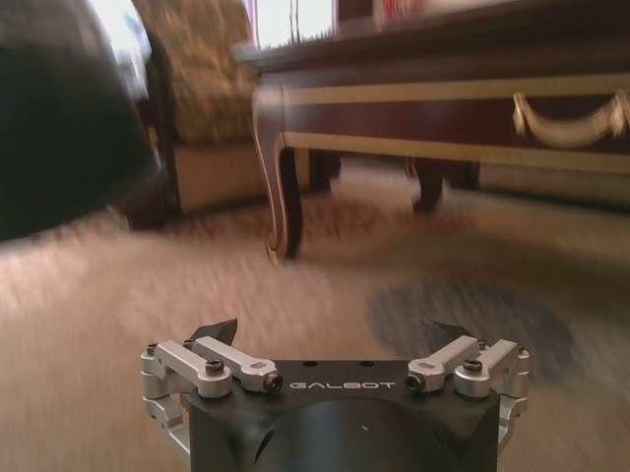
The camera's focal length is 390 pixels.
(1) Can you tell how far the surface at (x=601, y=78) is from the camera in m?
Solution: 0.447
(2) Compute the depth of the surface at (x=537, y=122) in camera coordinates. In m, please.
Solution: 0.500
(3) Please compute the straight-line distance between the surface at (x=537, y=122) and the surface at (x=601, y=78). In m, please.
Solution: 0.077
